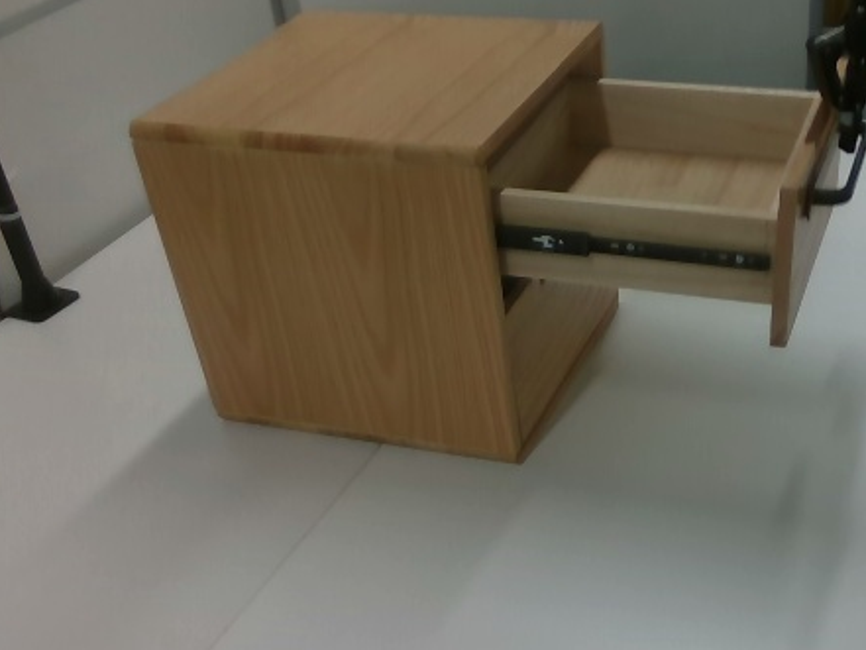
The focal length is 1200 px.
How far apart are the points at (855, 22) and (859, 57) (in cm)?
3.1
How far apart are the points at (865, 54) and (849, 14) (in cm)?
3.5
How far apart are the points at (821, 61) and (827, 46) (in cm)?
1.4
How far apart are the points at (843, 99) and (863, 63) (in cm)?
3.3
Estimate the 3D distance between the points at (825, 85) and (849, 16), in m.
0.062
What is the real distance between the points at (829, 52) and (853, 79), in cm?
4.4
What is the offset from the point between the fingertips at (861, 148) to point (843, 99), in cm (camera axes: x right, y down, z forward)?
-2.6, -3.2, -4.6
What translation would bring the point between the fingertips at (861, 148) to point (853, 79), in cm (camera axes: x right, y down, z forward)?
-1.6, -5.1, -4.0
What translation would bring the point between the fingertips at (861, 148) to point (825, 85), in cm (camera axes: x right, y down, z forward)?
-3.9, -4.7, -3.5
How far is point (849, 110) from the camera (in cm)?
105.7
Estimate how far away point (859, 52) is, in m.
1.025
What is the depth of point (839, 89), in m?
1.037
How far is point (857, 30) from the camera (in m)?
1.014
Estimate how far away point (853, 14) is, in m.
1.010
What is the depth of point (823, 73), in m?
1.033
